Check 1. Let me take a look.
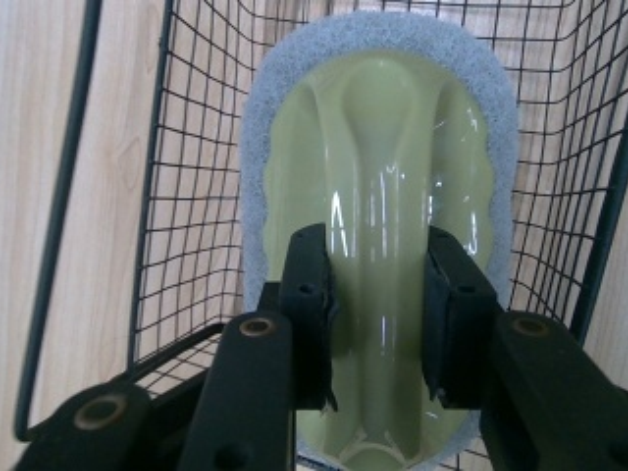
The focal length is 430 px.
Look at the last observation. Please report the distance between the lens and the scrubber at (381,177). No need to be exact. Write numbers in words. Eighty-six millimetres
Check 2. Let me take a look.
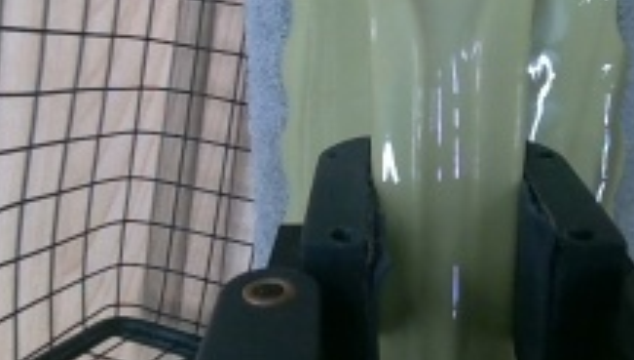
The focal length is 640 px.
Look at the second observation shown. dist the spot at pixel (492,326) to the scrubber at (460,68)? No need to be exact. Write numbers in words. Thirty-six millimetres
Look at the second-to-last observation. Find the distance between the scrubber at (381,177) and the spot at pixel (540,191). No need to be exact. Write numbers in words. One hundred thirty-three millimetres
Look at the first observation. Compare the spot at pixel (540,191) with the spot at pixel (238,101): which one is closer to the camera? The spot at pixel (540,191)
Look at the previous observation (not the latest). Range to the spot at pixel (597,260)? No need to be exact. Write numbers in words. One hundred seven millimetres
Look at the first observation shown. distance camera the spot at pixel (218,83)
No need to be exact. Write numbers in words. Two hundred thirty millimetres
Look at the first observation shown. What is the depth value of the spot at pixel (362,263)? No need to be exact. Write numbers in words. Eighty-seven millimetres
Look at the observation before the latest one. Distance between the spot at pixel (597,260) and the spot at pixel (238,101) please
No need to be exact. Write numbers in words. One hundred eighty-two millimetres
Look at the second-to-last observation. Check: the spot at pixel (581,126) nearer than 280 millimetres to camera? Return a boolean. True
